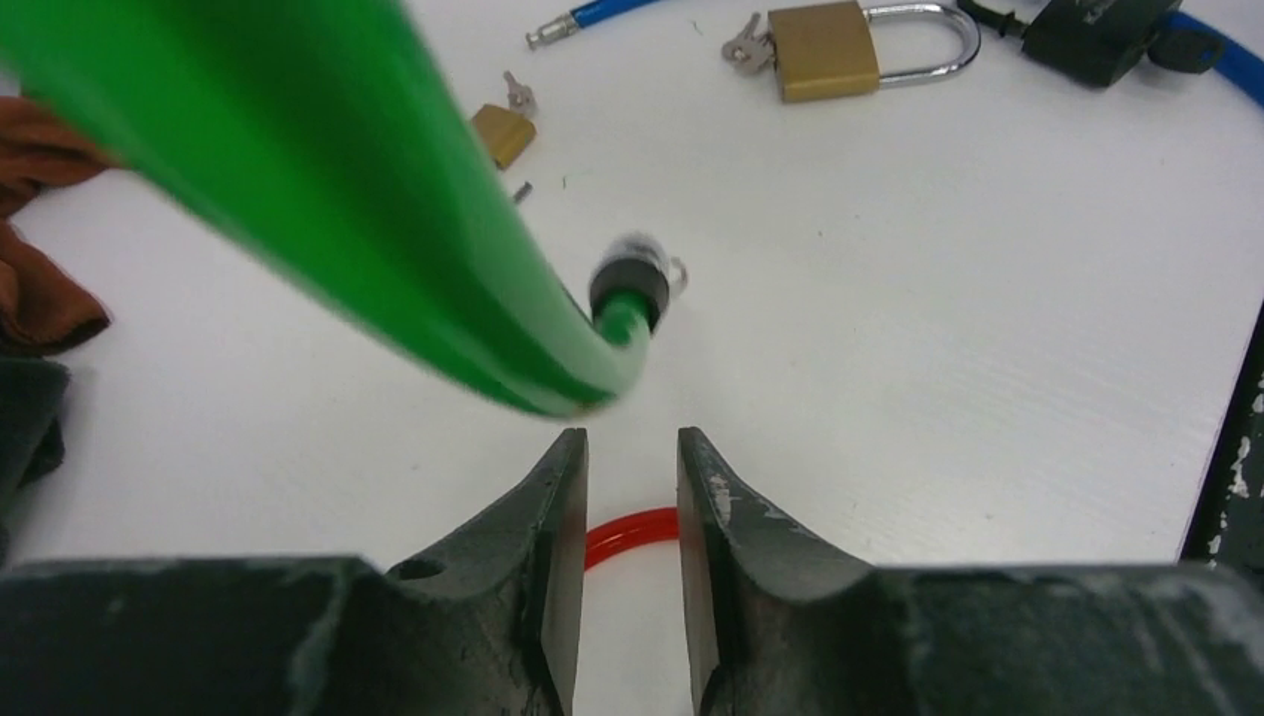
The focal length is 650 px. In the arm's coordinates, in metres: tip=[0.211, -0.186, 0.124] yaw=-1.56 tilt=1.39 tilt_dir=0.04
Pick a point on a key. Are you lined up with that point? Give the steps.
Key: pixel (517, 93)
Going straight down, the gripper lands at: (689, 551)
Gap right in the image ≈ -0.089 m
Gap up in the image ≈ 0.267 m
Image right, in the arm's axes = (cos(yaw), sin(yaw)) = (cos(-1.56), sin(-1.56)) = (0.011, -1.000)
Image up, in the arm's axes = (-sin(yaw), cos(yaw)) = (1.000, 0.011)
Move = gap right × image right + gap up × image up = -0.089 × (0.011, -1.000) + 0.267 × (1.000, 0.011) = (0.266, 0.092) m
New position = tip + move = (0.211, -0.186) + (0.266, 0.092) = (0.477, -0.094) m
Length of the move = √(0.266² + 0.092²) = 0.281 m
Lined up (within 0.02 m)? 0.281 ≥ 0.02, so no
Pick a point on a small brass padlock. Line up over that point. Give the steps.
Small brass padlock: pixel (503, 133)
Going straight down, the gripper lands at: (689, 551)
Gap right in the image ≈ -0.092 m
Gap up in the image ≈ 0.228 m
Image right, in the arm's axes = (cos(yaw), sin(yaw)) = (cos(-1.56), sin(-1.56)) = (0.011, -1.000)
Image up, in the arm's axes = (-sin(yaw), cos(yaw)) = (1.000, 0.011)
Move = gap right × image right + gap up × image up = -0.092 × (0.011, -1.000) + 0.228 × (1.000, 0.011) = (0.227, 0.095) m
New position = tip + move = (0.211, -0.186) + (0.227, 0.095) = (0.438, -0.091) m
Length of the move = √(0.227² + 0.095²) = 0.246 m
Already lined up (within 0.02 m)? 0.246 ≥ 0.02, so no
